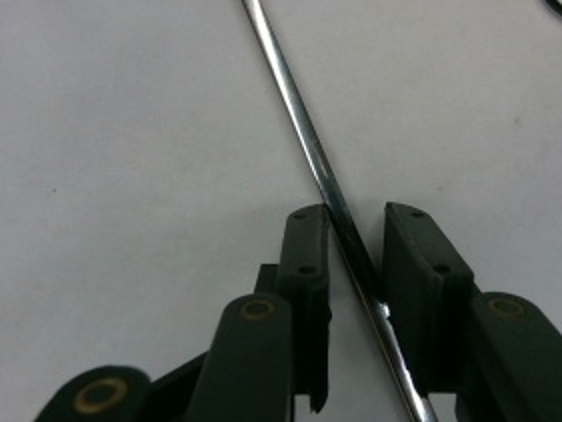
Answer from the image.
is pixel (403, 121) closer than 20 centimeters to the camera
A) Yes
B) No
A) Yes
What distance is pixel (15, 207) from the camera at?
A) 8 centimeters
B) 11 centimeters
B) 11 centimeters
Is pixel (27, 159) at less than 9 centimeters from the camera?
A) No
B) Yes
A) No
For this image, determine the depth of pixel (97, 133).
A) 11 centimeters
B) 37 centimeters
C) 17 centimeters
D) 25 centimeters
A) 11 centimeters
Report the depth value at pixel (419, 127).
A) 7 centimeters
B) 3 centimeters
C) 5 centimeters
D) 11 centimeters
D) 11 centimeters
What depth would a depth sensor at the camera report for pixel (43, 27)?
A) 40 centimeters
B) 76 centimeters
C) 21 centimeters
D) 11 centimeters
D) 11 centimeters
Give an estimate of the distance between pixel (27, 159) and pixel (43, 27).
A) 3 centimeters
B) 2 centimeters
A) 3 centimeters
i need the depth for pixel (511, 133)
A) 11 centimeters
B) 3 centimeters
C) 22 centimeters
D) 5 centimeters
A) 11 centimeters
